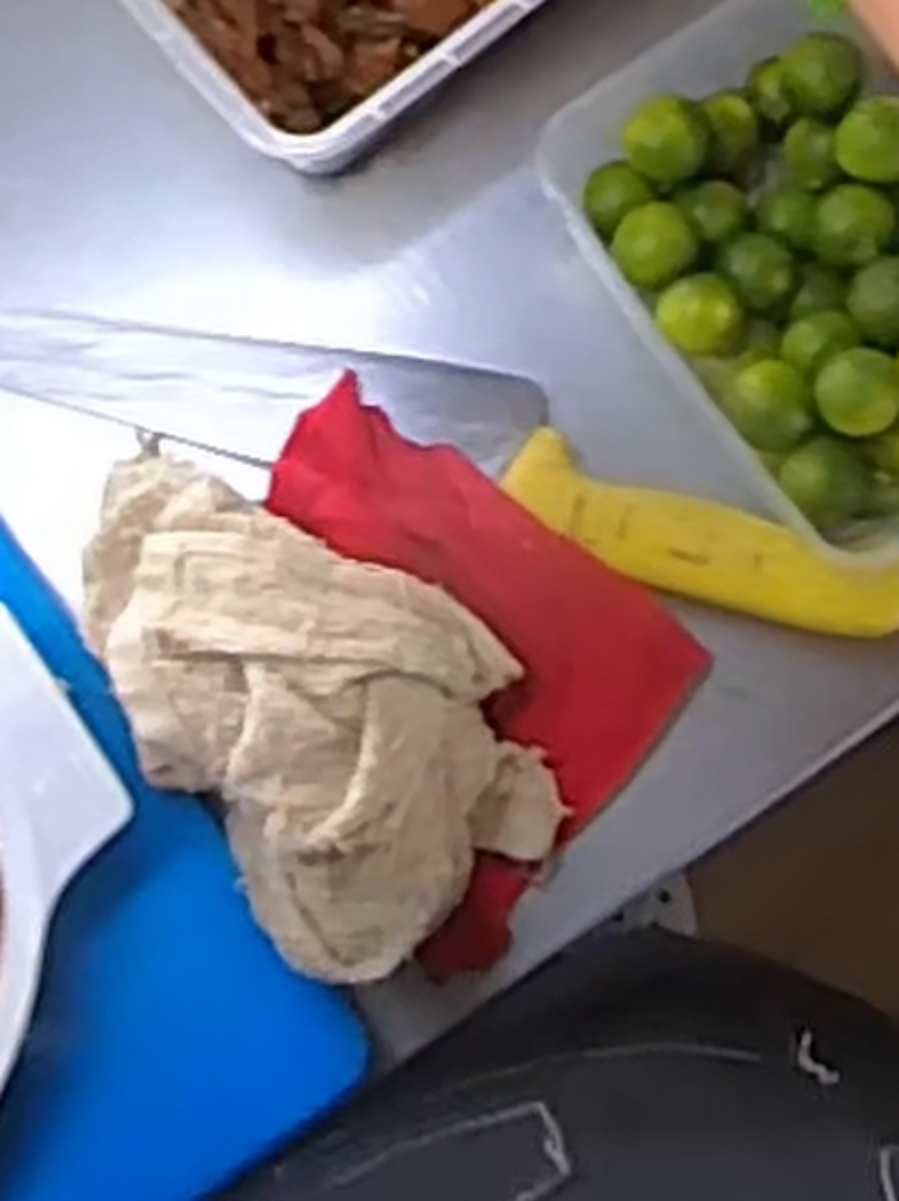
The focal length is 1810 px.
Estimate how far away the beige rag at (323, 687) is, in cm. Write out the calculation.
Opposite edges: (125, 459), (461, 902)
Actual span ≈ 17.3 cm
Apparent span = √((461 - 125)² + (902 - 459)²) = 556 px
Distance from the camera = focal length × actual span / apparent span = 1810 × 17.3 / 556 = 56.3 cm
